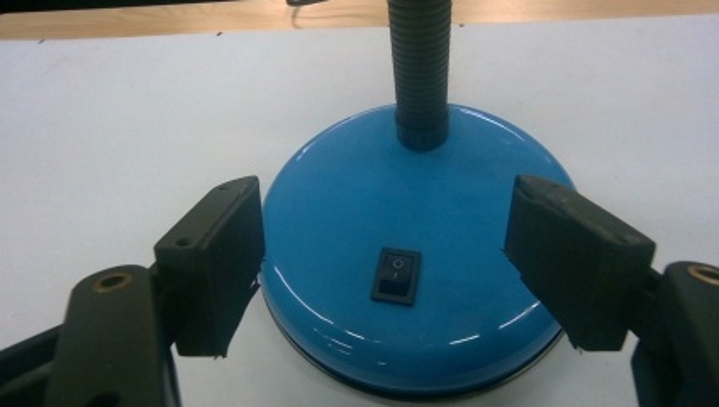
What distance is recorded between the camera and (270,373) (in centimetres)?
14.5

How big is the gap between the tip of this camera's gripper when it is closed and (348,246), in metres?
0.039

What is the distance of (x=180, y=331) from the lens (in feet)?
0.243

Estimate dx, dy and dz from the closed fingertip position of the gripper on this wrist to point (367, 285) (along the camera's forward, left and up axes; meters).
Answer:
(0.024, 0.006, -0.024)

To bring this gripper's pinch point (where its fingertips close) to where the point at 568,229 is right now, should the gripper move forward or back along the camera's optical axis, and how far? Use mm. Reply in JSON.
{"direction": "back", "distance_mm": 34}

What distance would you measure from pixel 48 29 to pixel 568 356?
0.528m

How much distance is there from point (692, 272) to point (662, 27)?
0.860 ft

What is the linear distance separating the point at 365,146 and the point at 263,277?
77 mm

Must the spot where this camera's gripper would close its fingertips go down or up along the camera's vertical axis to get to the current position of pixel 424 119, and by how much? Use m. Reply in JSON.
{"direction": "up", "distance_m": 0.043}

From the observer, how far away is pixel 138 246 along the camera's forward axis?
0.193 metres

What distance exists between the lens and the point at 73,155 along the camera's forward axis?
248mm

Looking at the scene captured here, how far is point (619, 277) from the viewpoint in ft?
0.228

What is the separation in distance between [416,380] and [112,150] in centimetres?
24.1

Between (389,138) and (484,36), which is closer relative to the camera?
(389,138)

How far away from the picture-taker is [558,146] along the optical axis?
0.195 metres

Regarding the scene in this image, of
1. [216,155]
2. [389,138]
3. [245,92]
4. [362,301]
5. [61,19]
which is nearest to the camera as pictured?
[362,301]

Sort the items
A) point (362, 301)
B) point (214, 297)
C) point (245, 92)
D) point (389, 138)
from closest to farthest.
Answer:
point (214, 297) → point (362, 301) → point (389, 138) → point (245, 92)

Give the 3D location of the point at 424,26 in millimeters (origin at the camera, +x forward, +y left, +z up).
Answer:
(134, -24, 64)

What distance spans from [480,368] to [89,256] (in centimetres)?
19.8

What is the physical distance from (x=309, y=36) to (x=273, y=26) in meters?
0.044

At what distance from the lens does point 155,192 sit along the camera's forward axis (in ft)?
0.708

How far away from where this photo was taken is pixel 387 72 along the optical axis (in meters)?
0.256

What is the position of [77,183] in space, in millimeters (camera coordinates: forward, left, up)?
(229, 177, 12)

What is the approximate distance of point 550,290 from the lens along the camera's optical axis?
8.4 centimetres

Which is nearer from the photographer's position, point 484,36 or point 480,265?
point 480,265

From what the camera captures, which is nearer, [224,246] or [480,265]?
[224,246]

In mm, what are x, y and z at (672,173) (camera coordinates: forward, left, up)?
(176, -151, 14)
